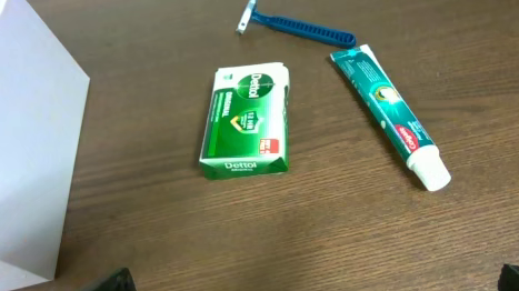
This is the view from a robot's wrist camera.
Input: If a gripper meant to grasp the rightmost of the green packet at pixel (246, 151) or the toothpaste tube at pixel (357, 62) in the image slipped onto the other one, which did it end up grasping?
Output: the green packet
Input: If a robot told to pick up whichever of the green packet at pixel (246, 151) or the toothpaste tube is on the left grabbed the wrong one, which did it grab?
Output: the toothpaste tube
